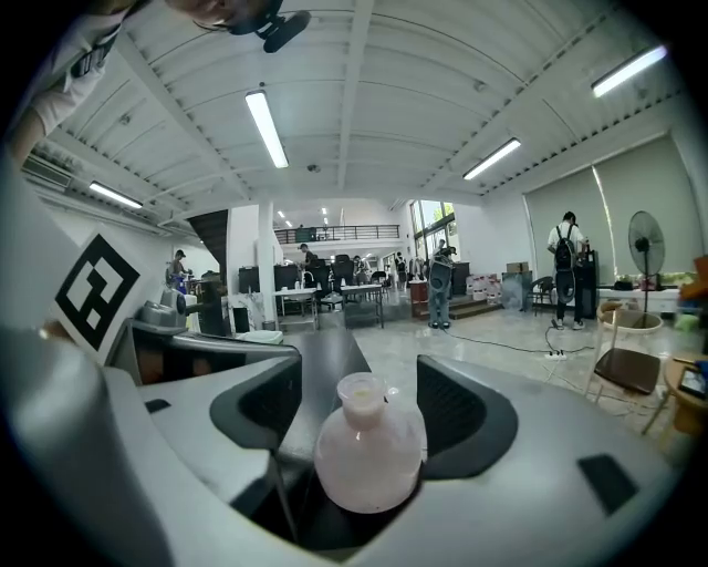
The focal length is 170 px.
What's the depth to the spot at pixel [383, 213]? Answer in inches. Approx. 210.6 in.
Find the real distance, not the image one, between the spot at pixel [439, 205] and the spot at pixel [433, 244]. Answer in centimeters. Approx. 130.4 cm.
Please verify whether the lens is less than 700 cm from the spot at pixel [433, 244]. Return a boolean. True
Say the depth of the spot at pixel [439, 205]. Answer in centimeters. Approx. 488.0 cm.
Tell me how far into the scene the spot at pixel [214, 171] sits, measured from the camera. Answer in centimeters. Approx. 204.7 cm.
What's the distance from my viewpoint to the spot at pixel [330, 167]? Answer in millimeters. Approx. 2729 mm.
